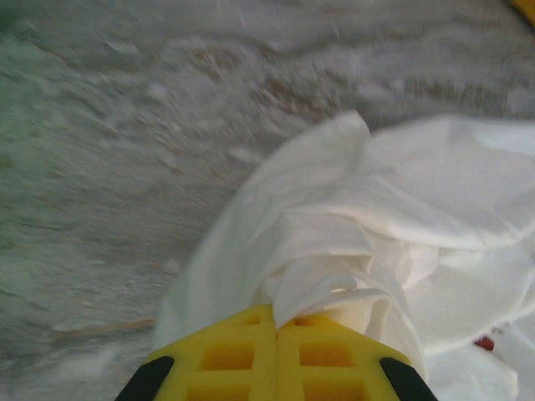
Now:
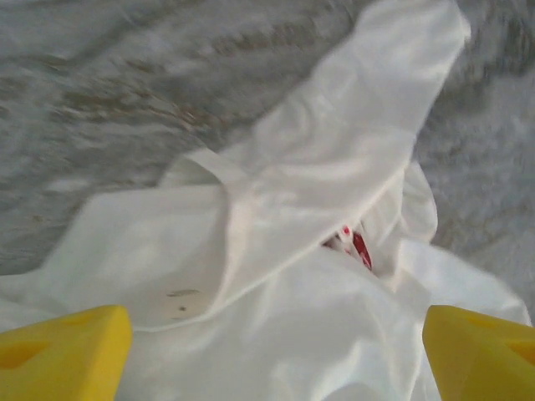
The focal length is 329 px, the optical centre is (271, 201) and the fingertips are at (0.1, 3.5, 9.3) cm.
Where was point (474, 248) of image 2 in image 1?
out of view
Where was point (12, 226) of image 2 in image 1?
[195, 173]
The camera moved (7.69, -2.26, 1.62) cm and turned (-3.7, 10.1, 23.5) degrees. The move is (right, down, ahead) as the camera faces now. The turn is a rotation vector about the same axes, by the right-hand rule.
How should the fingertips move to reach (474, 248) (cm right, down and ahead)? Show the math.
Same point in image 1: out of view, so can't triangulate
Estimated depth ≈ 27.7 cm
Right of the camera ≈ 17.3 cm
Down from the camera ≈ 4.1 cm
Offset = (right, down, depth) - fingertips = (17.3, 4.1, 27.7) - (0.1, 3.5, 9.3) = (17.2, 0.6, 18.4) cm
If I closed now, would that point be between the fingertips? no
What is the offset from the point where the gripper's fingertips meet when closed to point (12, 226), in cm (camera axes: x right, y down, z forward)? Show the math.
Same point in image 1: (195, 173)
Lens distortion: small
Without the rotation = (195, 173) rotated by (3.7, -10.1, -23.5) degrees = (122, 197)
Parallax in x = 122 - 12 = 110 px
Pixels from centre = 122 - 271 = -149 px
Depth = (focal length × move right - pixels from centre × move ahead) / parallax = (329 × 7.69 - (-149) × 1.62) / 110 = (2530.01 - (-241.38)) / 110 = 2771.39 / 110 = 25.2 cm
Right of the camera ≈ -20.1 cm
Down from the camera ≈ 2.0 cm
Offset = (right, down, depth) - fingertips = (-20.1, 2.0, 25.2) - (0.1, 3.5, 9.3) = (-20.2, -1.5, 15.9) cm
If I closed now, would that point be between the fingertips? no
